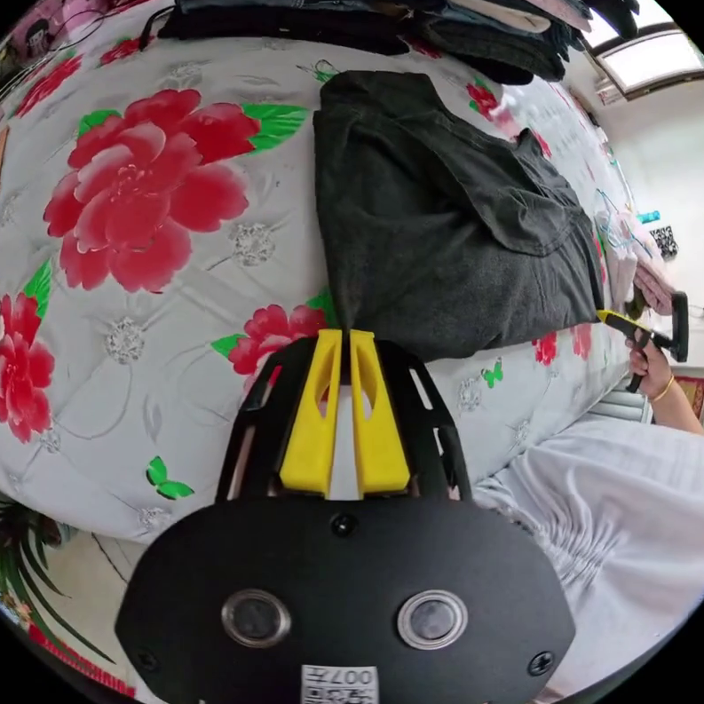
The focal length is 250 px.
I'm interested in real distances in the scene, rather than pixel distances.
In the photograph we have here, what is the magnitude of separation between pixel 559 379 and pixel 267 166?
0.479 m

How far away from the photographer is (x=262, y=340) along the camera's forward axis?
175mm

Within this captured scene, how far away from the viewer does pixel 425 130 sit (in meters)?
0.223

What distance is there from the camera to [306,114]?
171 millimetres

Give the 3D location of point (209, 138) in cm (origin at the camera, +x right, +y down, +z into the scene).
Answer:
(-12.4, -18.2, 14.3)

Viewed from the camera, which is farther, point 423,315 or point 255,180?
point 423,315

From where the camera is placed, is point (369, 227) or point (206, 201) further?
point (369, 227)

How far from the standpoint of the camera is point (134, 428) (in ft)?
0.459

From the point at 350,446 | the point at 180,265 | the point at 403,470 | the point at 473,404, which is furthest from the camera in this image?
the point at 473,404

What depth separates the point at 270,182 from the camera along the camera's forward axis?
0.168m

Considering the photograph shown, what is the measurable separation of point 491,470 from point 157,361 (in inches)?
14.17

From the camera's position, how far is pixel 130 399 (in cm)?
14.0

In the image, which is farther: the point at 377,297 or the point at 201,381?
the point at 377,297

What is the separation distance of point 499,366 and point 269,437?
272mm

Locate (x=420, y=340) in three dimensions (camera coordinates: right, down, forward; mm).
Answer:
(60, -10, 215)

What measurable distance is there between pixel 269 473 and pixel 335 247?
6.63 inches

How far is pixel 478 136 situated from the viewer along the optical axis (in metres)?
0.255

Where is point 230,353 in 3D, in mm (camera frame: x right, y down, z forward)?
(-88, 2, 167)

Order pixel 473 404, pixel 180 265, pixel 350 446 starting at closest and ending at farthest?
pixel 180 265 < pixel 350 446 < pixel 473 404

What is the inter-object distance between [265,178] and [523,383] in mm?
364

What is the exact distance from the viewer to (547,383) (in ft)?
0.993

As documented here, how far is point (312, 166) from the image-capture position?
7.05 inches

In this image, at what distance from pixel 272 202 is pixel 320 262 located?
6.4 cm
